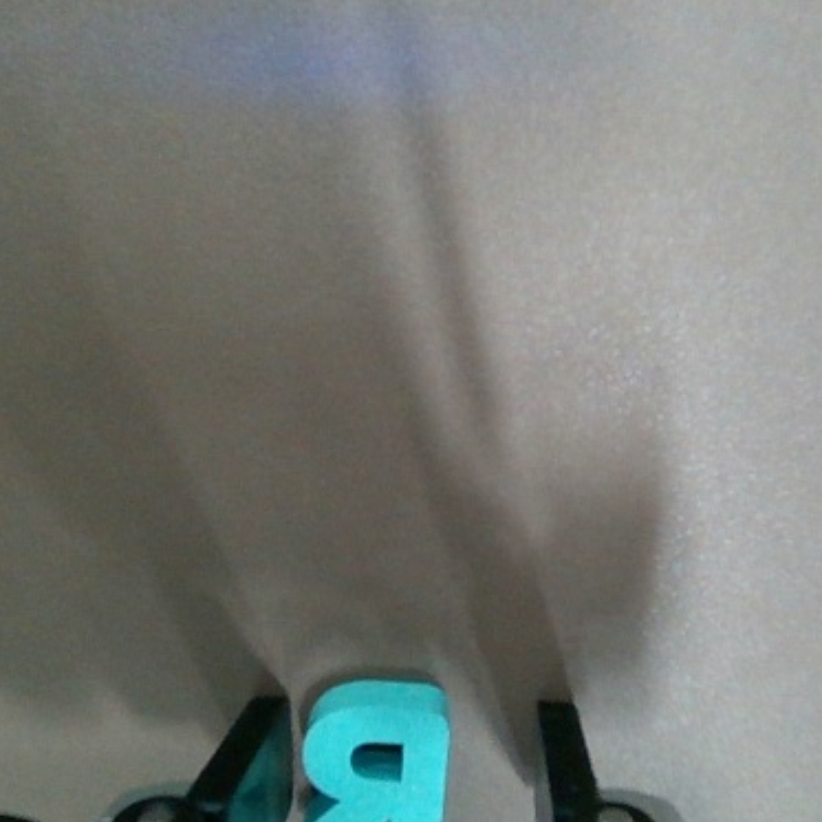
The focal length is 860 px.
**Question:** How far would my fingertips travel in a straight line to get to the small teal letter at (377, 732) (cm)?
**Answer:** 2.6 centimeters.

